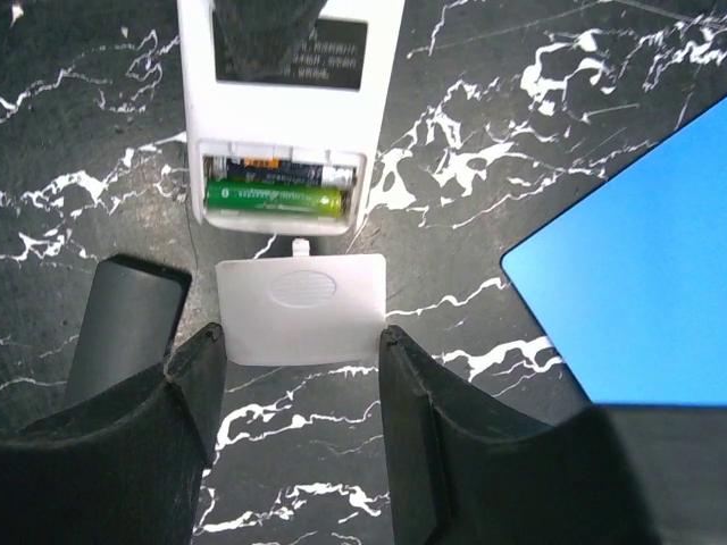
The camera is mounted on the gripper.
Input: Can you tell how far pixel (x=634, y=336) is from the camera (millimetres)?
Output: 265 millimetres
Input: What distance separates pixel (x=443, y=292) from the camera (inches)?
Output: 9.7 inches
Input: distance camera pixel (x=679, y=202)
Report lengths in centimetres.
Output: 25.5 centimetres
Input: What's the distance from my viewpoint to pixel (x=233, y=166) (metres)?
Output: 0.143 metres
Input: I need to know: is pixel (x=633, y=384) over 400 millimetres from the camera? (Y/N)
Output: N
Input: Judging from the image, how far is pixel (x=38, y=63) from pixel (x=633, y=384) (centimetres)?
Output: 32.3 centimetres
